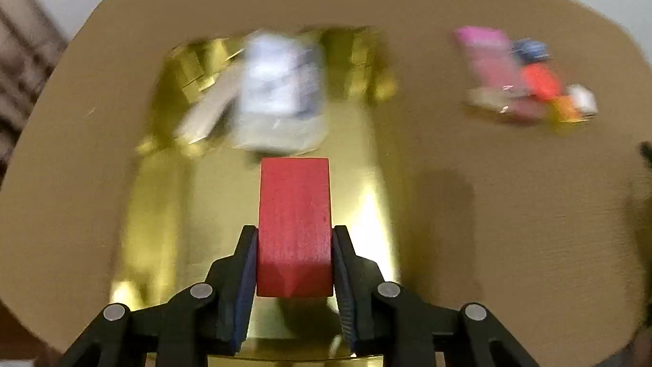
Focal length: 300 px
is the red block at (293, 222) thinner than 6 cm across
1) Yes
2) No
1
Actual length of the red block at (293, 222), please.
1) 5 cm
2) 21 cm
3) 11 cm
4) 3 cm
1
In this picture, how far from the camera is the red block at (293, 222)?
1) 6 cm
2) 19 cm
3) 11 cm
3
